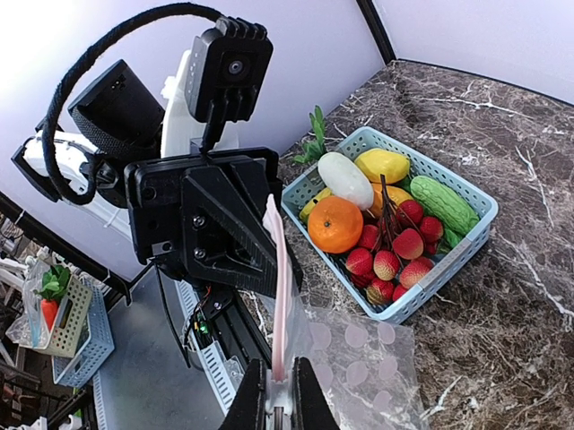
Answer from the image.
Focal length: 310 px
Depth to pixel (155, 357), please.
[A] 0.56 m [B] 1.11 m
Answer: A
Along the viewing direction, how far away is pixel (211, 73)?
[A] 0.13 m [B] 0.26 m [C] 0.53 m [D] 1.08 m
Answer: A
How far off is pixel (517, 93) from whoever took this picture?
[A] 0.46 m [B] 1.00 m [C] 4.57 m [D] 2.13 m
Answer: A
